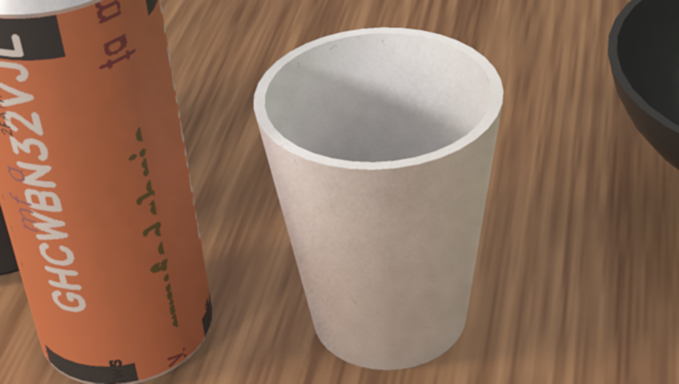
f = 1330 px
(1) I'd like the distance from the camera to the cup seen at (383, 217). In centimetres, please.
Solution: 34.5 centimeters
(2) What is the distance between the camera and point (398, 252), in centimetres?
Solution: 35.5 centimeters
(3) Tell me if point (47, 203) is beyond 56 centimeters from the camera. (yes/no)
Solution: No
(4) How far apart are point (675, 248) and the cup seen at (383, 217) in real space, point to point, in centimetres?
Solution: 12.7 centimeters
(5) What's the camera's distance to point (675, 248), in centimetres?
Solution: 42.6 centimeters
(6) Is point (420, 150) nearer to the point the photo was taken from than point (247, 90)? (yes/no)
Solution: Yes
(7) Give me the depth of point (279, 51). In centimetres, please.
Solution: 53.3 centimeters
